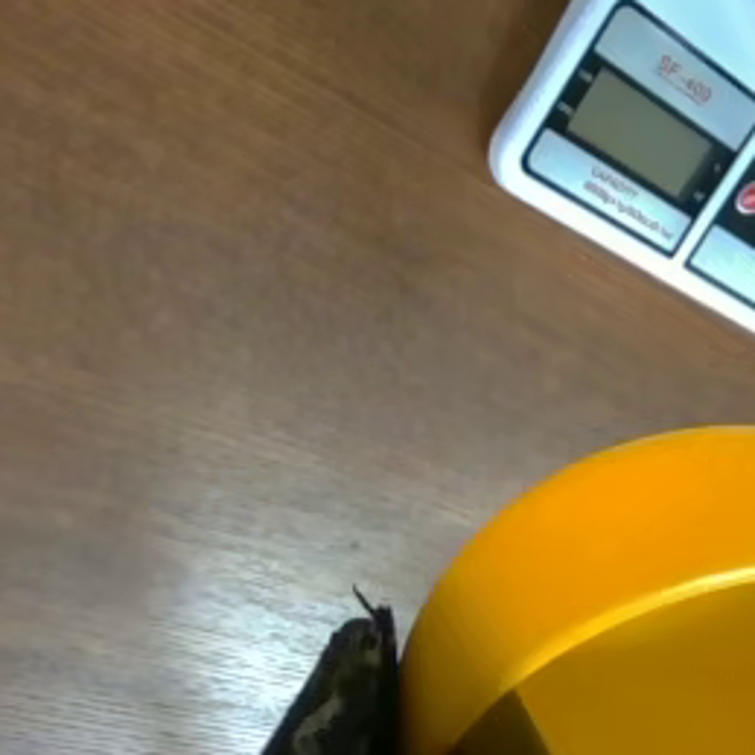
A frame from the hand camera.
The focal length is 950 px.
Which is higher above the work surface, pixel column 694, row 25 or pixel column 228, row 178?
Pixel column 694, row 25 is higher.

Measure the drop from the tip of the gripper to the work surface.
I'd estimate 18.3 centimeters.

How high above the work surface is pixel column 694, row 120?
Its height is 2.0 centimeters.

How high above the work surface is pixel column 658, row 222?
Its height is 1.6 centimeters.

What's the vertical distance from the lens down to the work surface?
It's 25.3 centimeters up.

